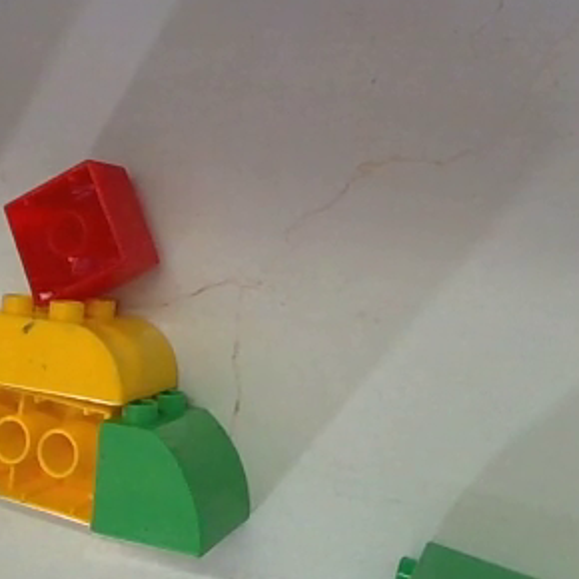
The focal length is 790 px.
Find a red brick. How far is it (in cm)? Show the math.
Position in the image: (82, 226)
Endpoints: (18, 254), (143, 211)
Span in the image = √((143 - 18)² + (254 - 211)²) = 132 px
Physical span ≈ 3.7 cm
Depth = focal length · physical span / span in the image = 790 · 3.7 / 132 = 22.1 cm
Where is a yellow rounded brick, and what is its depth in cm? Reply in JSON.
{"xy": [48, 380], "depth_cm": 20.6}
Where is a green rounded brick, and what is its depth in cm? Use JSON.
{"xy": [172, 472], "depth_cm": 19.2}
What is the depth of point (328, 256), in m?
0.22
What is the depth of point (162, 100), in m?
0.24
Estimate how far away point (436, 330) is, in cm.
20.4
